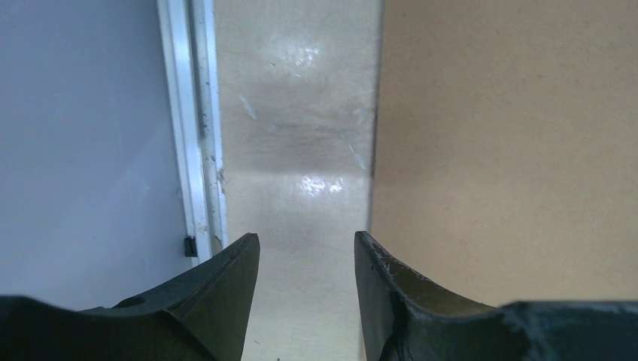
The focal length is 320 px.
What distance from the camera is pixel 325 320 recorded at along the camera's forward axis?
225 millimetres

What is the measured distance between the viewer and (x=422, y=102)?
0.529 ft

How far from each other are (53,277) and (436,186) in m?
0.192

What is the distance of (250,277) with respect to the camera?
0.123 m

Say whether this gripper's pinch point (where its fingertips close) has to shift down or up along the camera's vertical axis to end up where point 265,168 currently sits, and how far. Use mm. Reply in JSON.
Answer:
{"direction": "up", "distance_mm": 34}

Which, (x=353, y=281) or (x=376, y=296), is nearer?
(x=376, y=296)

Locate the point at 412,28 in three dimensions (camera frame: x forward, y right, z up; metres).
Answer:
(0.148, 0.041, 0.072)

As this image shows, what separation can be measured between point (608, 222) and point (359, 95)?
0.528 ft

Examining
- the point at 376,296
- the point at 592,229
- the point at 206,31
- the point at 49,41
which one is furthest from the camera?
the point at 592,229

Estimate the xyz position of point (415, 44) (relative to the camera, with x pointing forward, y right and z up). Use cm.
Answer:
(15.1, 4.3, 6.5)

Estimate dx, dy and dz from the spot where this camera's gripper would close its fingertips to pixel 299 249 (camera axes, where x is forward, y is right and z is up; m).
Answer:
(0.054, -0.007, -0.016)

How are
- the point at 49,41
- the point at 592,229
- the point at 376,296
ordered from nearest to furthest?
1. the point at 376,296
2. the point at 49,41
3. the point at 592,229

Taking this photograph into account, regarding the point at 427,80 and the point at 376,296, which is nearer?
the point at 376,296

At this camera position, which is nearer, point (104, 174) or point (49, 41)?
point (49, 41)

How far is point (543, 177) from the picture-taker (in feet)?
0.569

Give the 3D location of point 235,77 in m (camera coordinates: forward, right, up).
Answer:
(0.163, -0.045, 0.054)

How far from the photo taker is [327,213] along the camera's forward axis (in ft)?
0.626

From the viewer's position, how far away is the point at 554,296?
206mm

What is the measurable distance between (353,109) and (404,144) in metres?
0.033

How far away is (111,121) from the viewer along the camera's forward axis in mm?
170

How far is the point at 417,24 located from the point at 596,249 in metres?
0.169

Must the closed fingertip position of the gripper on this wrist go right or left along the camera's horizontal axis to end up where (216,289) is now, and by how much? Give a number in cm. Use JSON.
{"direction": "left", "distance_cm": 2.0}

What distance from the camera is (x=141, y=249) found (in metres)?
0.207

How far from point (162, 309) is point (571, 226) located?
0.700 feet

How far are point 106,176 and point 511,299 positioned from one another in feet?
0.832

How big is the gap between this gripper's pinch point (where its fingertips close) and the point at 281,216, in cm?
5.0

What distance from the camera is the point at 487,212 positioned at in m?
0.184
